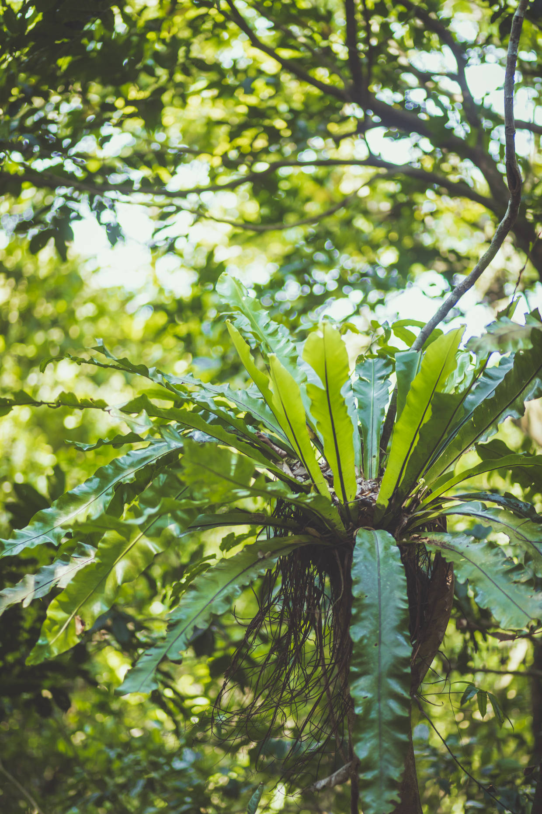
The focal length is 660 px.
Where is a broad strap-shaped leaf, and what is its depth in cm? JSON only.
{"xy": [180, 394], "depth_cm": 118.7}
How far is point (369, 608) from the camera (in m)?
0.93
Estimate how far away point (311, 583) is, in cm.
117.1
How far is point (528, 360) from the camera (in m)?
1.04
